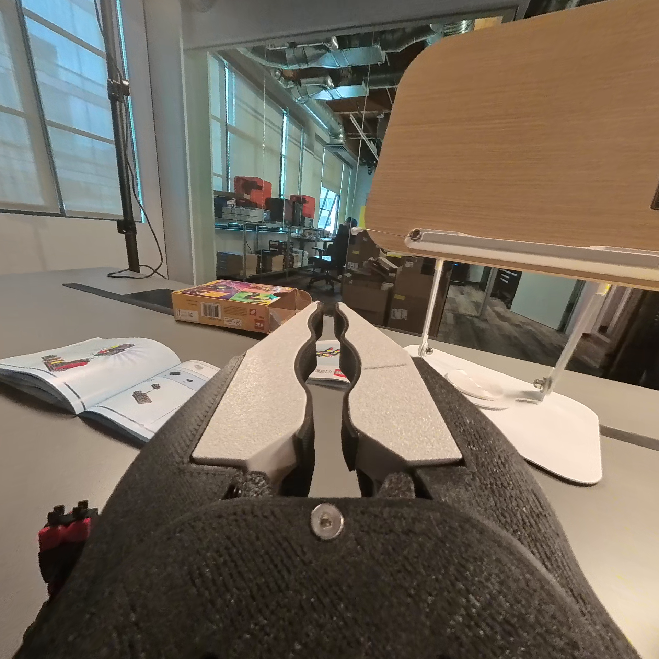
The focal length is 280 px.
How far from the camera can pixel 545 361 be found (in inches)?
95.91

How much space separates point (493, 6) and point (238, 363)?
305.2 centimetres

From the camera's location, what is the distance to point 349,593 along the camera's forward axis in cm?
4.2

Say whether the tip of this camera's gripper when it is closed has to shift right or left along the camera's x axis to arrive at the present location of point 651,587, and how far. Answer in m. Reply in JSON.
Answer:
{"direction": "right", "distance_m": 0.175}

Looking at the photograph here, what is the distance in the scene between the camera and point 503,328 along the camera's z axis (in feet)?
10.734

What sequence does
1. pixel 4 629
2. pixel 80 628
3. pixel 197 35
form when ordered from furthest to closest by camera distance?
pixel 197 35, pixel 4 629, pixel 80 628

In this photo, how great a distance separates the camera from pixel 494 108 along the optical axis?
0.277m

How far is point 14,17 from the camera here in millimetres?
1940

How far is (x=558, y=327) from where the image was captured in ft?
11.225

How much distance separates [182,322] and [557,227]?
1.568ft

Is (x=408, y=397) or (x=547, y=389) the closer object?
(x=408, y=397)

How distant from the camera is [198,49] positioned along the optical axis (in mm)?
2699

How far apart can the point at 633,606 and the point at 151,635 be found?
229mm

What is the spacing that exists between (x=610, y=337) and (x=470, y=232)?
4.520m

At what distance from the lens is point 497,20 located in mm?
2205

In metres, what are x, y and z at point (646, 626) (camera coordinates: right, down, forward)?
(0.153, 0.144, 0.134)

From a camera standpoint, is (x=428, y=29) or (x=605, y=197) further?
(x=428, y=29)

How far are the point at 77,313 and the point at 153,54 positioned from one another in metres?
3.703

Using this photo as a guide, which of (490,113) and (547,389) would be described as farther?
(547,389)

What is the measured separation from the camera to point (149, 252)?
10.247ft

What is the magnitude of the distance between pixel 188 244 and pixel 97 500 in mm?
3523

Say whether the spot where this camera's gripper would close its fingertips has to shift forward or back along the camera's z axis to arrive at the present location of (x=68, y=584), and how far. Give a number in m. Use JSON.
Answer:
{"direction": "back", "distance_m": 0.107}

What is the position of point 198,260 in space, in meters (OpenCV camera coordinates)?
(-1.649, -0.867, 3.482)

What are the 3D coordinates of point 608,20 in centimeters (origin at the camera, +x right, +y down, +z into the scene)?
(24.1, -26.7, 23.9)

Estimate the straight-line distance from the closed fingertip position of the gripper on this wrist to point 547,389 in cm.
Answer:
29.7

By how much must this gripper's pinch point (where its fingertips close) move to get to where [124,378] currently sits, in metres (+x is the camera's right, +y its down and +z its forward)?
(-0.189, 0.059, 0.102)

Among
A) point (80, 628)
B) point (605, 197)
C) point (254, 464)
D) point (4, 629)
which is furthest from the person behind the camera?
point (605, 197)
